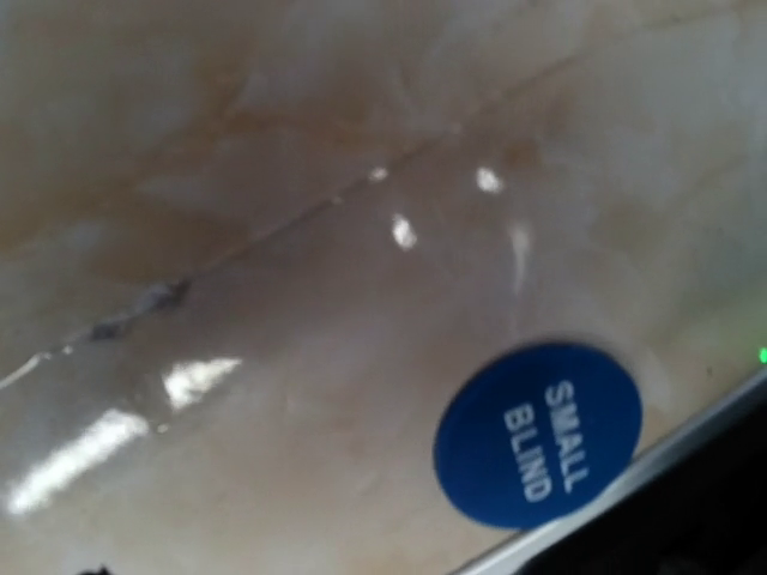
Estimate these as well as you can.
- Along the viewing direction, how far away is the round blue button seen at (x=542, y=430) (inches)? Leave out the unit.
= 5.2
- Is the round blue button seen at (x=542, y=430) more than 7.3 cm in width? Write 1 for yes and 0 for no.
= 0
